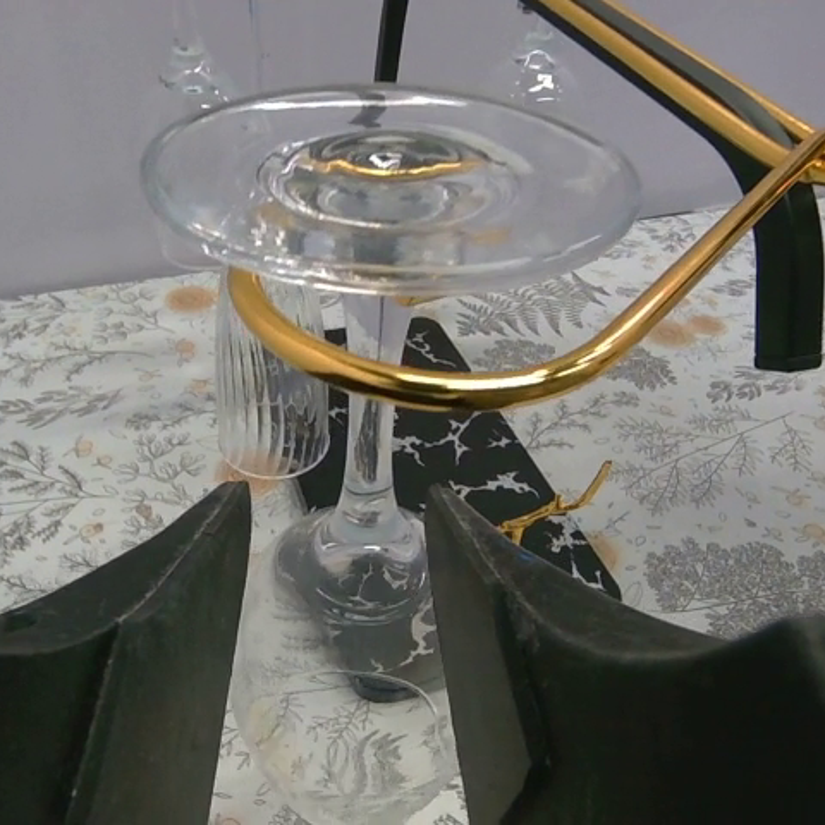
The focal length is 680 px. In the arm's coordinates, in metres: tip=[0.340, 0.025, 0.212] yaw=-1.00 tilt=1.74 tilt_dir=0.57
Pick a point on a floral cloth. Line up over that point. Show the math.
Floral cloth: at (26, 437)
Spot straight below the gripper: (331, 818)
Error right in the image: about -0.200 m
Error up in the image: about 0.215 m
Image right, in the arm's axes = (cos(yaw), sin(yaw)) = (cos(-1.00), sin(-1.00)) = (0.540, -0.841)
Image up, in the arm's axes = (-sin(yaw), cos(yaw)) = (0.841, 0.540)
Move = error right * image right + error up * image up = -0.200 * (0.540, -0.841) + 0.215 * (0.841, 0.540) = (0.073, 0.284) m
Target = tip + move = (0.340, 0.025) + (0.073, 0.284) = (0.413, 0.309) m
Length of the move = sqrt(0.073^2 + 0.284^2) = 0.293 m
Already lined up (within 0.02 m)? 0.293 >= 0.02, so no
